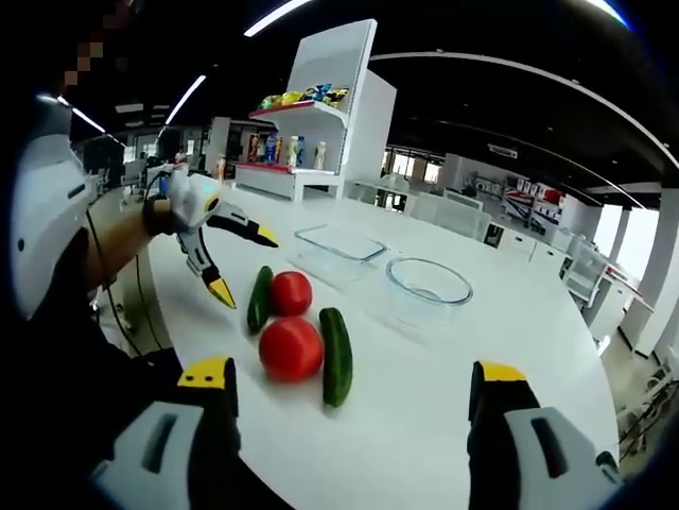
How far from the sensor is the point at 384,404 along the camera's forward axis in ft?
0.703

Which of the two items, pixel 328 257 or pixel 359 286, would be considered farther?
pixel 328 257

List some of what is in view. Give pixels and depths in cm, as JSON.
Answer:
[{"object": "cucumber", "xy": [337, 356], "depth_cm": 24.1}, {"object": "tomato", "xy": [291, 349], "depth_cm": 20.8}]

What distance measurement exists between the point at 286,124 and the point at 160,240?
128.9 cm

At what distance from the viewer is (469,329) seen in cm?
36.1

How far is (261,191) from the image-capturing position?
129.4cm

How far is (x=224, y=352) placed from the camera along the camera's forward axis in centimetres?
23.7

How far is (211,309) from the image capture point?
301 mm

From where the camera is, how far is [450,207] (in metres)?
1.140

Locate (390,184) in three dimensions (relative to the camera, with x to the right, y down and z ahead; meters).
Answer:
(0.483, -0.895, 2.694)

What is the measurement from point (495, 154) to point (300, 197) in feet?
21.731

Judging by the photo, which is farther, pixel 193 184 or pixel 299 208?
pixel 299 208

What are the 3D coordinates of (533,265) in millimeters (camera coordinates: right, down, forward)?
(891, 47, 840)

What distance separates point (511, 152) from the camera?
4598 mm

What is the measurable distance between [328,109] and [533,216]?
7.910m

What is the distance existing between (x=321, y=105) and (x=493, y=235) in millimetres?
2324

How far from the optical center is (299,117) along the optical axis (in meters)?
1.193

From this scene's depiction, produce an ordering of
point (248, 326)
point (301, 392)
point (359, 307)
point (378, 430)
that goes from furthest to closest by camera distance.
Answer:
point (359, 307) → point (248, 326) → point (301, 392) → point (378, 430)
